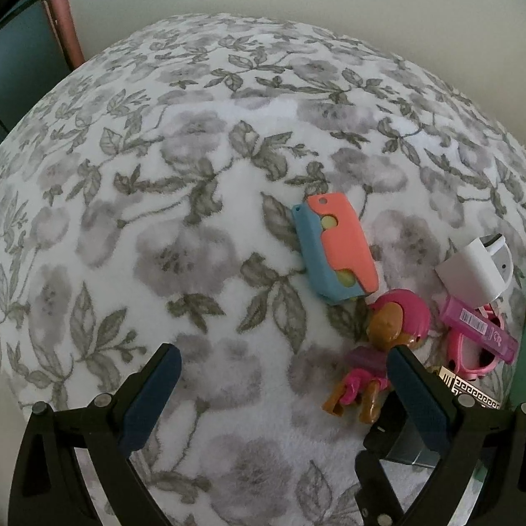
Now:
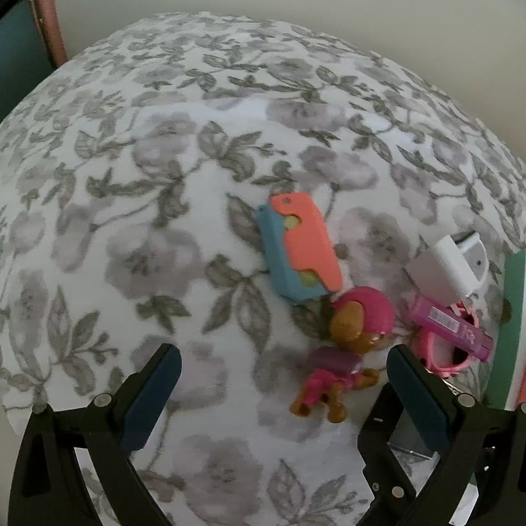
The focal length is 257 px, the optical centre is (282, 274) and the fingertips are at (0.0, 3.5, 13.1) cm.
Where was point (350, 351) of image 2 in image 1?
[385, 352]
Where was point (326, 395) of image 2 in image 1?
[360, 395]
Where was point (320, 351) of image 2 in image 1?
[356, 352]
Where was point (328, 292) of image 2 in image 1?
[365, 292]
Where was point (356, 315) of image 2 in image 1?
[395, 315]
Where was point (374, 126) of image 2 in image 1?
[402, 129]
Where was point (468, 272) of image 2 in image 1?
[496, 274]
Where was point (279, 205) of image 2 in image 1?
[316, 205]
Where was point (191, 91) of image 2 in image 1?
[218, 90]
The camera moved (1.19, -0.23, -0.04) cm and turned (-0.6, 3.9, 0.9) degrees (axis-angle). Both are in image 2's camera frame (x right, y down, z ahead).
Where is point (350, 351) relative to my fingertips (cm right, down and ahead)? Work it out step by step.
Same point in image 1: (385, 352)
Lens distortion: too large to triangulate
Depth ~ 13.3 cm
Right of the camera ~ 3.7 cm
Down from the camera ~ 4.2 cm
From the fingertips = (right, down, depth) - fingertips = (3.7, 4.2, 13.3) - (0.0, 3.5, 13.1) = (3.7, 0.7, 0.2) cm
Between the fingers? maybe
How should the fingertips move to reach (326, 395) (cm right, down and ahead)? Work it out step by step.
Same point in image 1: (360, 395)
Lens distortion: too large to triangulate
Depth ~ 12.4 cm
Right of the camera ~ 2.3 cm
Down from the camera ~ 6.4 cm
From the fingertips = (right, down, depth) - fingertips = (2.3, 6.4, 12.4) - (0.0, 3.5, 13.1) = (2.3, 2.9, -0.7) cm
Between the fingers? no
